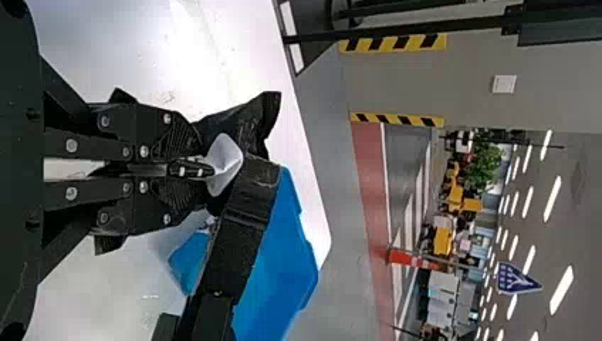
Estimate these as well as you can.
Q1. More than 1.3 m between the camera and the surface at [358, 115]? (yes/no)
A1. Yes.

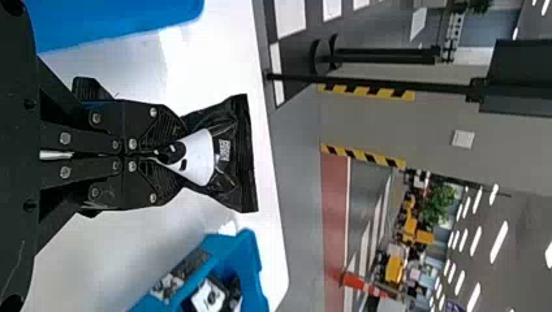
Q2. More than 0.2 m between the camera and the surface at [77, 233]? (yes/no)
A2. Yes.

